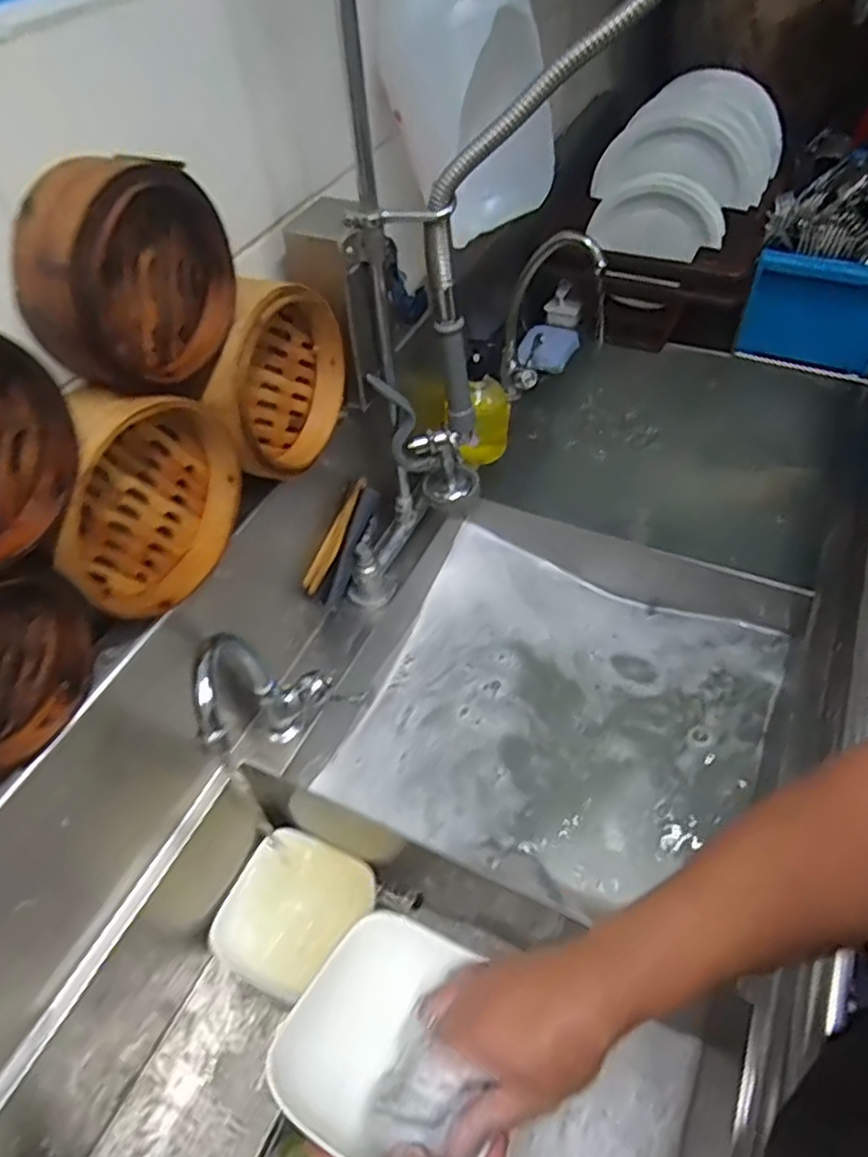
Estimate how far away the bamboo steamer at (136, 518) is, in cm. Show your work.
Endpoints: (146, 397), (146, 619)
Real span ≈ 16.9 cm
Apparent span = 619 − 397 = 222 px
Focal length ≈ 720 px
Distance = focal length × real span / apparent span = 720 × 16.9 / 222 = 54.8 cm
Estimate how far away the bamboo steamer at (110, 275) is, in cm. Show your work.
Endpoints: (126, 155), (126, 395)
Real span ≈ 16.5 cm
Apparent span = 395 − 155 = 240 px
Distance = focal length × real span / apparent span = 720 × 16.5 / 240 = 49.5 cm
